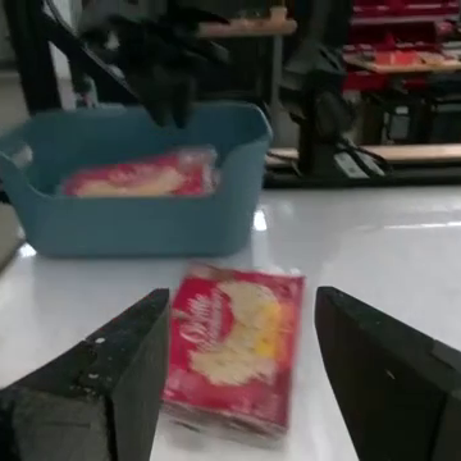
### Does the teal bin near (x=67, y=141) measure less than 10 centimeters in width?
no

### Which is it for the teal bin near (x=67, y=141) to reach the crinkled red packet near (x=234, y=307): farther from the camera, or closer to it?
closer

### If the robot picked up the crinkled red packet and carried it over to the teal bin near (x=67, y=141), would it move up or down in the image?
up

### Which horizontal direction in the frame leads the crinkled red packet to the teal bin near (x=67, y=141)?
left

